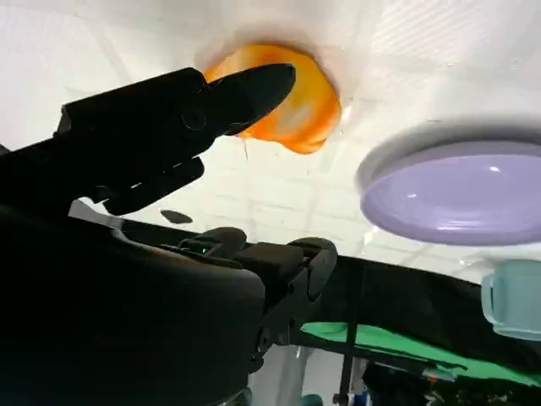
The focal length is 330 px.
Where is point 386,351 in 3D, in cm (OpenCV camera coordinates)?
(36.4, 45.7, 103.6)

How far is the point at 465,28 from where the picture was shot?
170mm

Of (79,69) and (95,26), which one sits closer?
(95,26)

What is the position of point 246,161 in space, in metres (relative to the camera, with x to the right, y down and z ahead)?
(-0.025, -0.047, 0.345)

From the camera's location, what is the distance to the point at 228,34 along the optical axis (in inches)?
7.95

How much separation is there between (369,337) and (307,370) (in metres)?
0.834

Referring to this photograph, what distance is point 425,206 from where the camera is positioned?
1.158 ft

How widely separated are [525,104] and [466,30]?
0.252 ft

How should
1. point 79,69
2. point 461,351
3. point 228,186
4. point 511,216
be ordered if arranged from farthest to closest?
point 461,351 > point 228,186 > point 511,216 > point 79,69

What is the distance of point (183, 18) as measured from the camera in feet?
0.646

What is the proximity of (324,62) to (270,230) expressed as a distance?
358mm

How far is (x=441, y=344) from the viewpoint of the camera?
86.8 cm

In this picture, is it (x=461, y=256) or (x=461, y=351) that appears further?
(x=461, y=351)

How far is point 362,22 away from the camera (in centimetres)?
17.8

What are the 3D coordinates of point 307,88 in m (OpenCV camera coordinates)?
(0.022, -0.073, 0.204)

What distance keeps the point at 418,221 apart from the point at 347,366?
654 mm

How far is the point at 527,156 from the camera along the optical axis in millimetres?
220

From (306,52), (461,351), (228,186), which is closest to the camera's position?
(306,52)

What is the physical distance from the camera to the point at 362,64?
8.01 inches

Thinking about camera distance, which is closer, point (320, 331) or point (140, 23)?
point (140, 23)

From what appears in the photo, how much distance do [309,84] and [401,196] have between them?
0.615ft

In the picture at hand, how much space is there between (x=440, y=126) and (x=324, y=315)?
2.367ft

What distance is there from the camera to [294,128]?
21.5 centimetres
